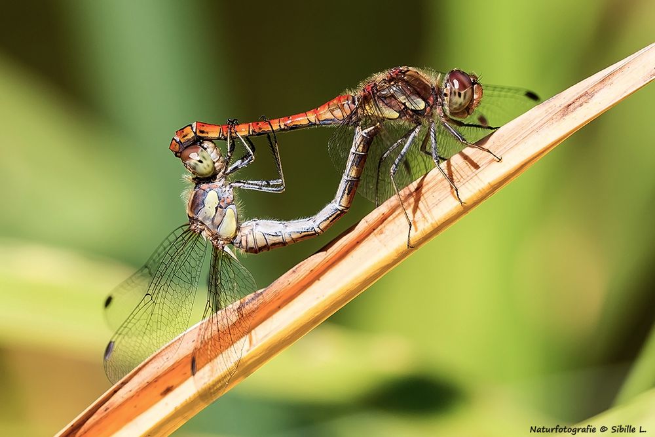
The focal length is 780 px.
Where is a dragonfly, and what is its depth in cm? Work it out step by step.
Pixel: (403, 122)
Opposite edges: (169, 148), (536, 101)
Span in the image = √((536 − 169)² + (148 − 101)²) = 370 px
Physical span ≈ 4.5 cm
Distance = focal length × physical span / span in the image = 780 × 4.5 / 370 = 9.5 cm
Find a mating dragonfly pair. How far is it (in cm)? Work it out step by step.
Pixel: (363, 132)
Opposite edges: (111, 322), (474, 76)
Span in the image = √((474 − 111)² + (322 − 76)²) = 439 px
Physical span ≈ 5.4 cm
Distance = focal length × physical span / span in the image = 780 × 5.4 / 439 = 9.6 cm
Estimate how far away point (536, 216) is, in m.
0.100
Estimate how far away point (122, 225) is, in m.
0.121
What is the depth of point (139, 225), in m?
0.117
